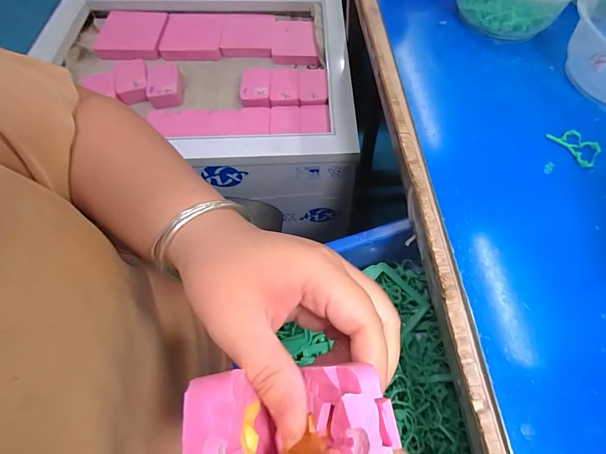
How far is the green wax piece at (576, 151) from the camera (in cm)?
28.9
